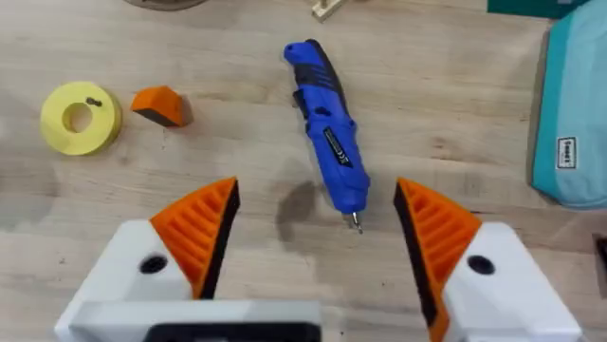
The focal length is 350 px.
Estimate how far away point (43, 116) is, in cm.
40.8
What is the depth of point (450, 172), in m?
0.408
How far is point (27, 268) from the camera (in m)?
0.407
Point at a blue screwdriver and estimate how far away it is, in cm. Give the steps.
Position in the image: (330, 147)
Opposite edges: (301, 42), (359, 212)
Size in pixels = sqrt((359 - 301)^2 + (212 - 42)^2) = 180 px
Real size ≈ 19.9 cm
Distance = focal length * real size / size in pixels = 350 * 19.9 / 180 = 38.7 cm
